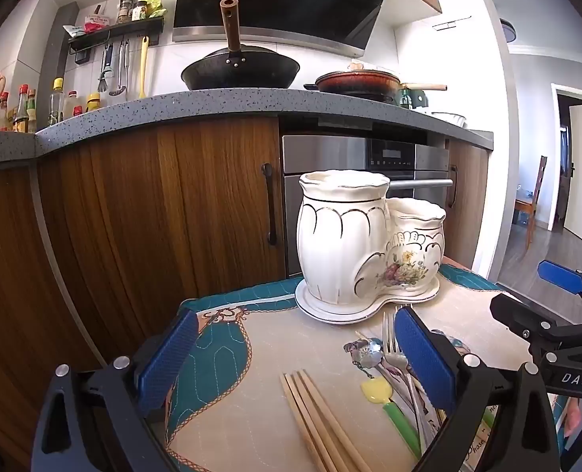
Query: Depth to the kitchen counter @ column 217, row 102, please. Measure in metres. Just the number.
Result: 0.332
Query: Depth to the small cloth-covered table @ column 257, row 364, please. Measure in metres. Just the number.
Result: 0.201
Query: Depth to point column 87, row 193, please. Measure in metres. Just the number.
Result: 0.300
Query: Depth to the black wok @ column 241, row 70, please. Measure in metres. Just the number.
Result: 0.506
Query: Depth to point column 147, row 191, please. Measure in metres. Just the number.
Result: 0.351
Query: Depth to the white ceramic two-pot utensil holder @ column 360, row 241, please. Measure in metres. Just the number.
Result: 0.200
